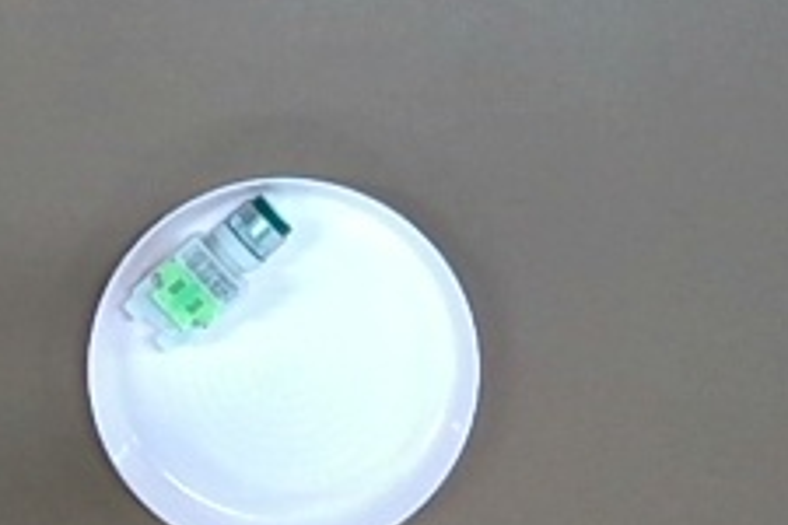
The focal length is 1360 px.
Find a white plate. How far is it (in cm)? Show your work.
Pixel: (341, 435)
Edge pixels: (89, 371), (478, 371)
Size in the image = 478 - 89 = 389 px
Physical size ~ 18.4 cm
Distance = focal length * physical size / size in the image = 1360 * 18.4 / 389 = 64.3 cm
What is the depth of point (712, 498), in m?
0.662
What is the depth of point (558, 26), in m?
0.632
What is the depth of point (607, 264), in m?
0.647
